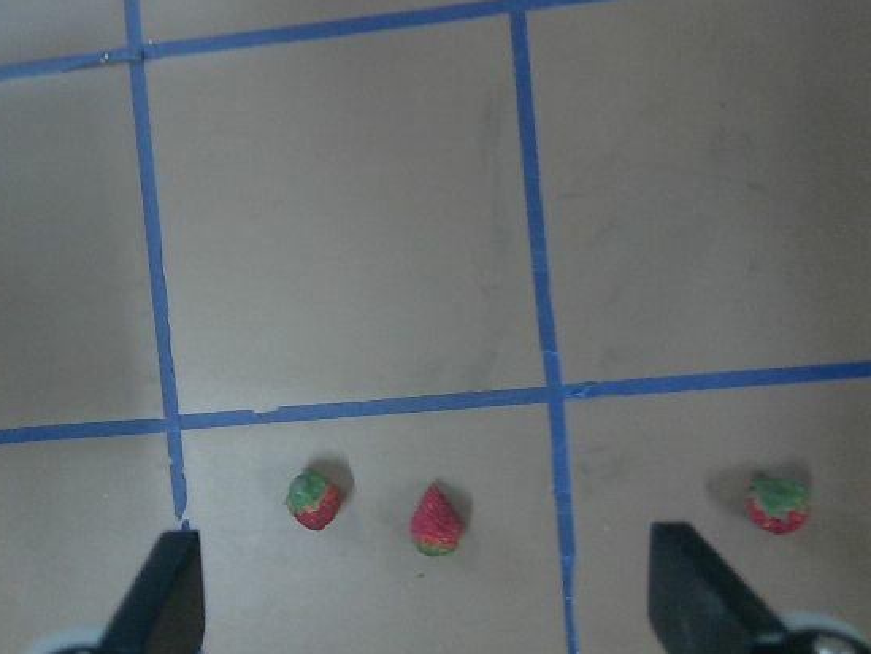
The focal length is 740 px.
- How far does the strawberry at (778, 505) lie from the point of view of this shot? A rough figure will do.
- around 42 cm
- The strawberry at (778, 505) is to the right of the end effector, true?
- yes
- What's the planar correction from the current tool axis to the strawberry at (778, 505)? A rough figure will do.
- 22 cm to the right; 10 cm down
